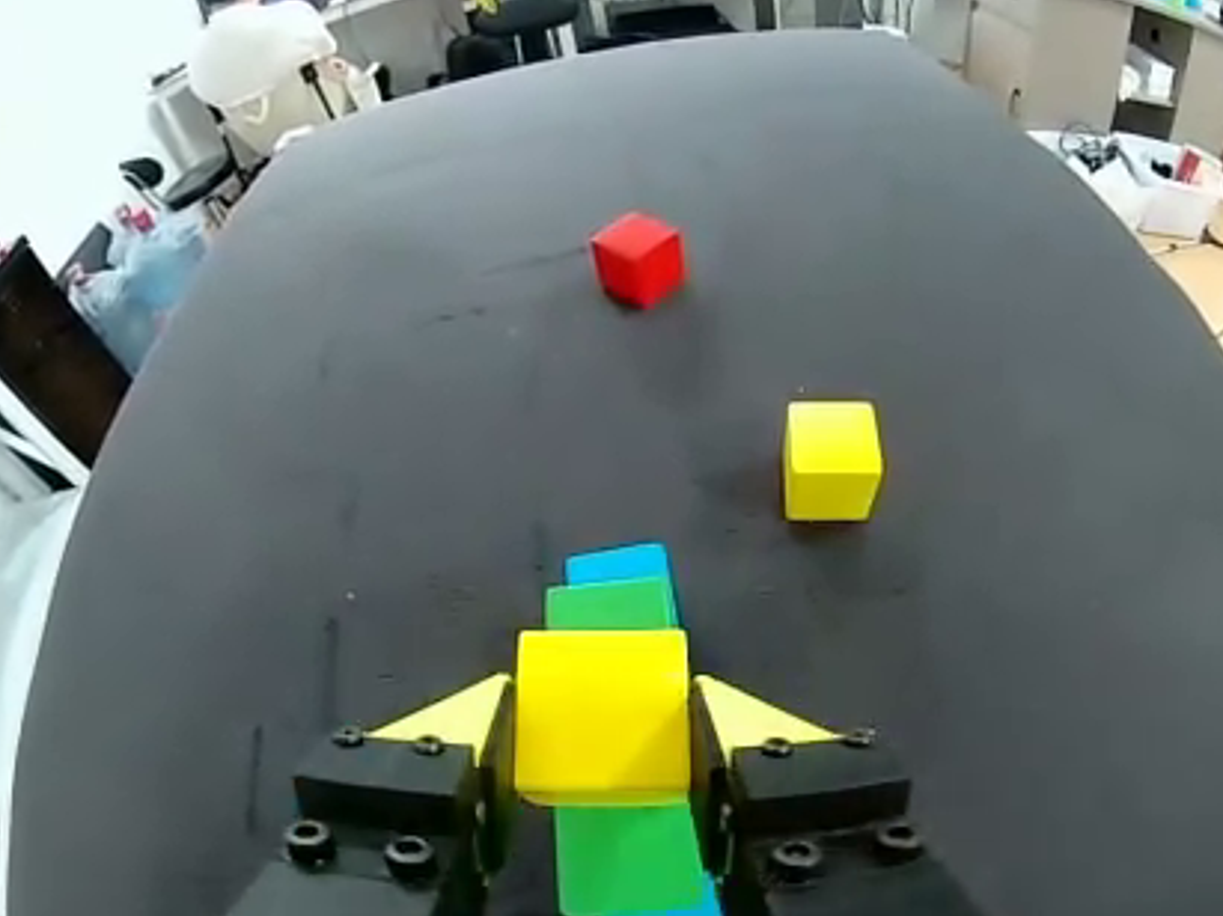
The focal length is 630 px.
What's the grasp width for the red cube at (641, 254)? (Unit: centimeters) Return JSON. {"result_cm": 4.1}
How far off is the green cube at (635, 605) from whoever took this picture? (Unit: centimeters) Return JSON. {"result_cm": 14.5}
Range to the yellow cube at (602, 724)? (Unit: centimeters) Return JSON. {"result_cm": 10.4}
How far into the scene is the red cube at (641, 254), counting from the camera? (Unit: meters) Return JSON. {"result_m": 0.273}
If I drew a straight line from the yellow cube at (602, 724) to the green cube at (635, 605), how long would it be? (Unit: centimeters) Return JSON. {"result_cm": 4.3}
